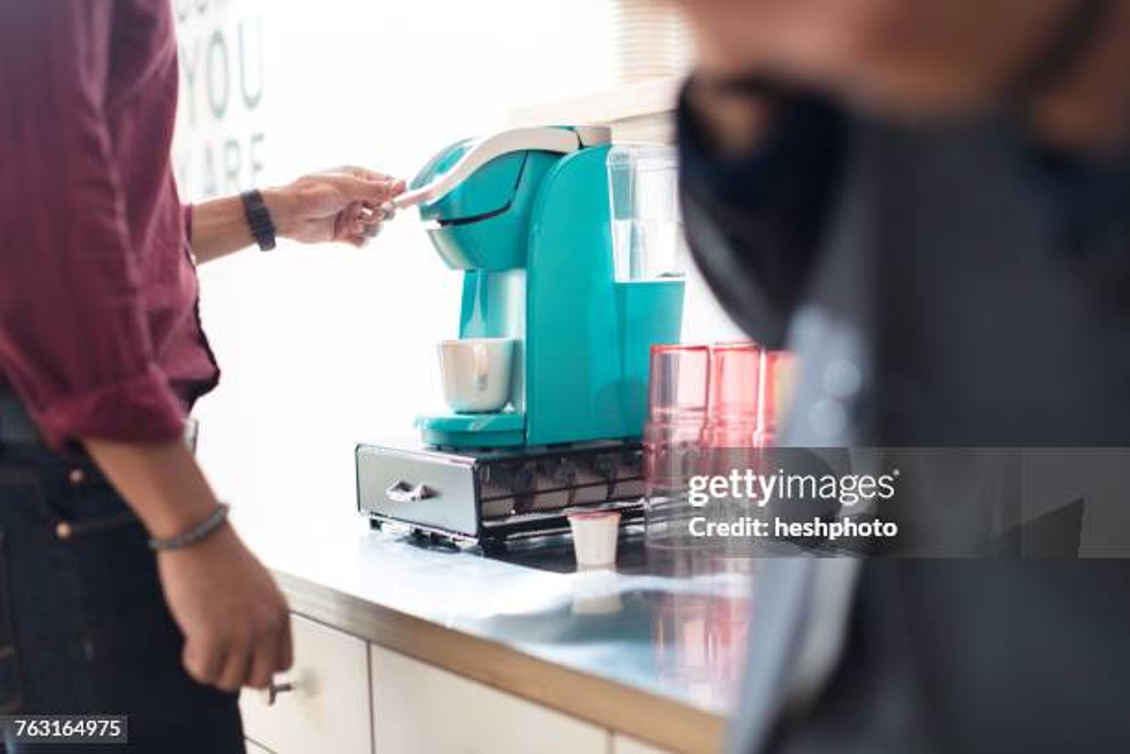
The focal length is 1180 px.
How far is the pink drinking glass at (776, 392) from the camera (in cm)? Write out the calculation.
Endpoints: (780, 351), (770, 445)
Physical size ≈ 9.6 cm
Size in pixels = √((780 - 770)² + (445 - 351)²) = 95 px
Depth = focal length × physical size / size in pixels = 1180 × 9.6 / 95 = 119.2 cm
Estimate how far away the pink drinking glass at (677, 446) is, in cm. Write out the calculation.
Endpoints: (681, 344), (672, 549)
Physical size ≈ 22.4 cm
Size in pixels = √((681 - 672)² + (549 - 344)²) = 205 px
Depth = focal length × physical size / size in pixels = 1180 × 22.4 / 205 = 128.9 cm
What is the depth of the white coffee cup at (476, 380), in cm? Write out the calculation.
Endpoints: (438, 369), (512, 369)
Physical size ≈ 8.8 cm
Size in pixels = 512 - 438 = 74 px
Depth = focal length × physical size / size in pixels = 1180 × 8.8 / 74 = 140.3 cm
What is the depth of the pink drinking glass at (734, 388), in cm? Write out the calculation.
Endpoints: (736, 342), (732, 447)
Physical size ≈ 10.9 cm
Size in pixels = √((736 - 732)² + (447 - 342)²) = 105 px
Depth = focal length × physical size / size in pixels = 1180 × 10.9 / 105 = 122.5 cm
